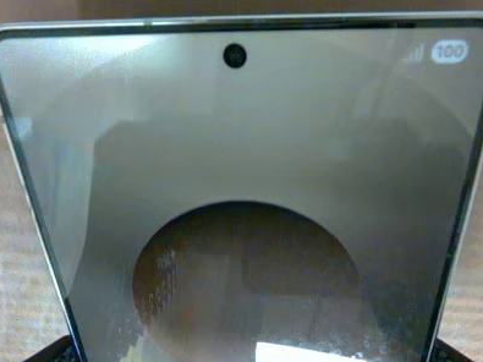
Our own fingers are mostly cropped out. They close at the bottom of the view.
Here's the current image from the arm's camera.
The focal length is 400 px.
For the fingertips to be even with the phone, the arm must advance 10 mm.
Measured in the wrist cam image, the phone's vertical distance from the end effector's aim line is 49 mm up.
